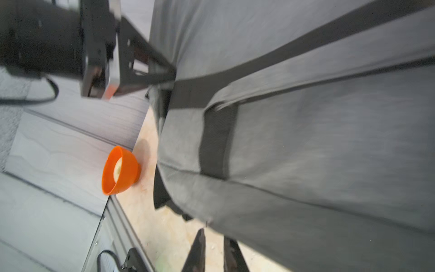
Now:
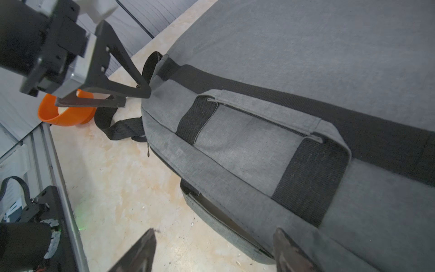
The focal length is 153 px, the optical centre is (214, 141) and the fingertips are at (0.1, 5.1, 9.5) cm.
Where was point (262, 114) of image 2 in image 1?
[318, 75]
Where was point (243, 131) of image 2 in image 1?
[296, 124]
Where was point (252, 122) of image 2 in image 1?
[307, 101]
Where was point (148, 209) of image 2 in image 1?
[218, 248]
